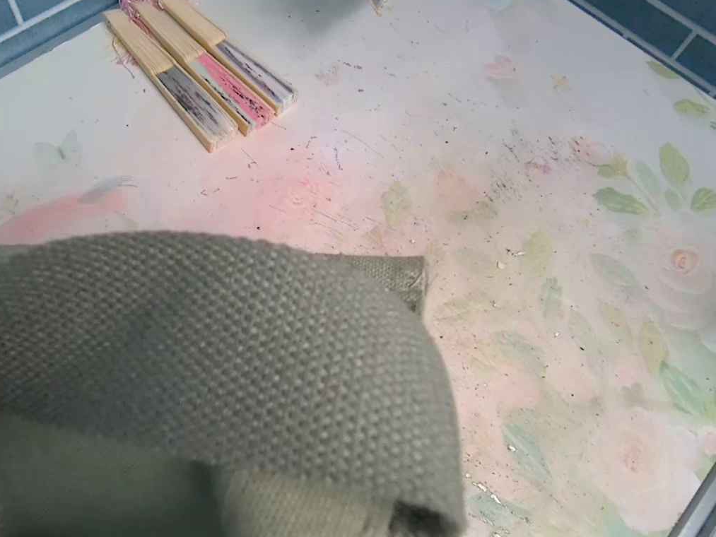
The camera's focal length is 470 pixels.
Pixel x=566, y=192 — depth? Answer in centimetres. About 53.0 centimetres.
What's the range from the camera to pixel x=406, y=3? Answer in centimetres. Maybe 62.4 centimetres.
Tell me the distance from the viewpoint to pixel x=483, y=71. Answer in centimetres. Around 59.4 centimetres.
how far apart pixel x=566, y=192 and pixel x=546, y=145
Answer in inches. About 2.2 inches.
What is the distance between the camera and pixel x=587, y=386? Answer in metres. 0.431 metres from the camera.
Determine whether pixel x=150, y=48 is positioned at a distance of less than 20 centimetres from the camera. Nope
